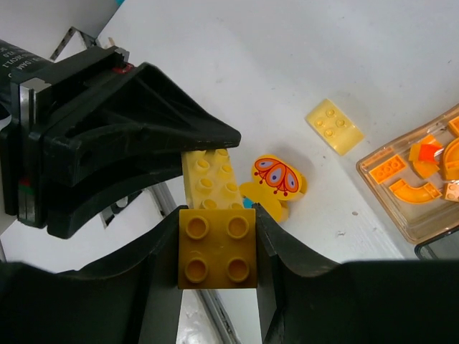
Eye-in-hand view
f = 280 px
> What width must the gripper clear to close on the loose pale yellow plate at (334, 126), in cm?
approx. 3.3 cm
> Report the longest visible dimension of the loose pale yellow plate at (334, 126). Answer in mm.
approx. 62 mm
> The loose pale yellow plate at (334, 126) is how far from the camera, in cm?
approx. 30.3 cm
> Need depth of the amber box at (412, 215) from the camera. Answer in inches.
approx. 10.9 in
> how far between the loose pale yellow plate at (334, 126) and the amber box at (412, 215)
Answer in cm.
approx. 11.8 cm
